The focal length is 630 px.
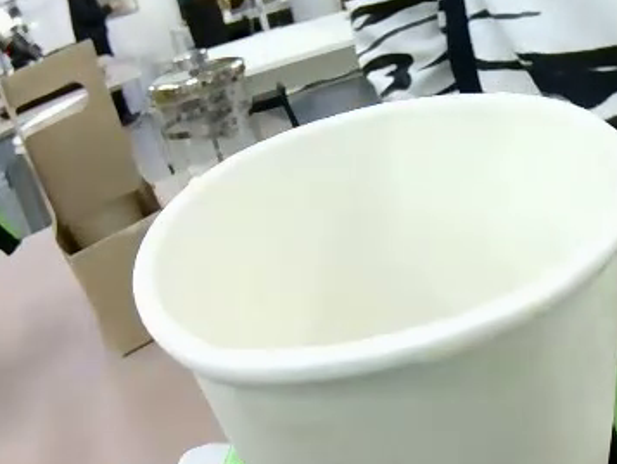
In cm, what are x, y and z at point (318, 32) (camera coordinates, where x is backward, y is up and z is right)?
(-175.7, 57.3, 2.0)

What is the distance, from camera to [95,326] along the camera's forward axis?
0.532m

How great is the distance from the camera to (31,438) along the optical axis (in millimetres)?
409

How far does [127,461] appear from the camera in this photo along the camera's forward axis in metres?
0.364

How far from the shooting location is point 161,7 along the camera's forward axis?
5949 millimetres

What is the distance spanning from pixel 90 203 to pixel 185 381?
0.195m

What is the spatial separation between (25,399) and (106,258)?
0.443ft

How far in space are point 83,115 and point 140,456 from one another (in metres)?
0.272

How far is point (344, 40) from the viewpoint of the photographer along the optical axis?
1.565 metres

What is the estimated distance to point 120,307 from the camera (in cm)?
46.9

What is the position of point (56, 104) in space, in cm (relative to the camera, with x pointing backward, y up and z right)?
(-48.2, 10.1, -20.8)

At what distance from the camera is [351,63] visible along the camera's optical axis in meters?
1.563

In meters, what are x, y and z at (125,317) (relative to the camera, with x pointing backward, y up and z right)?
(-0.473, -0.065, -0.143)

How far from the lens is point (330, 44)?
1.544 m

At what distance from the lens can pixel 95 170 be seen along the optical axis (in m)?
0.518

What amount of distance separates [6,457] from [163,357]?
14.3 cm
